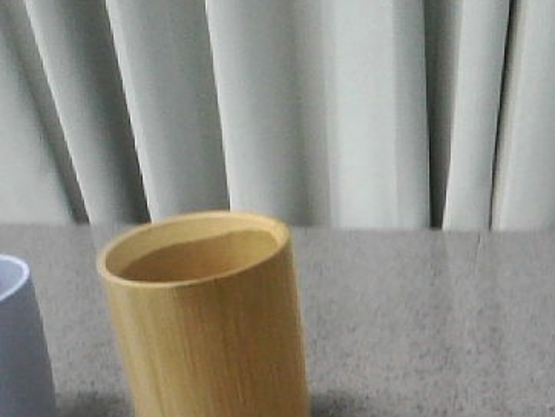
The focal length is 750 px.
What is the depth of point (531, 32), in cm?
57.8
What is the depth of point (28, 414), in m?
0.376
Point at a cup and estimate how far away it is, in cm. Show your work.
Position in the image: (200, 284)
Edges: (132, 392), (302, 350)
Size in the image = √((302 − 132)² + (392 − 350)²) = 175 px
Real size ≈ 7.4 cm
Distance from the camera = focal length × real size ÷ size in the image = 750 × 7.4 ÷ 175 = 31.7 cm
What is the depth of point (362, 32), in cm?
61.1
